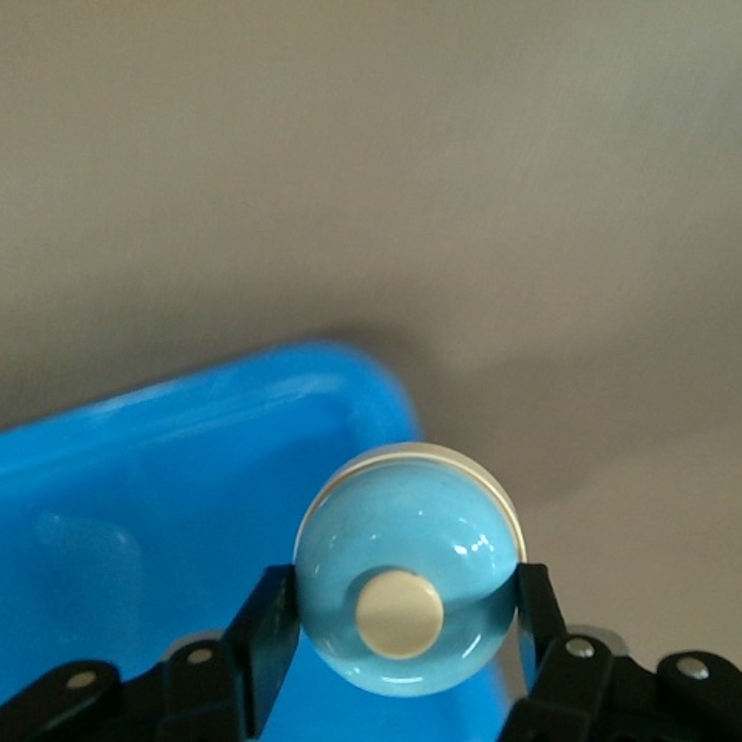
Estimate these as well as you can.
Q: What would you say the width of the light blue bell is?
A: 5.3 centimeters
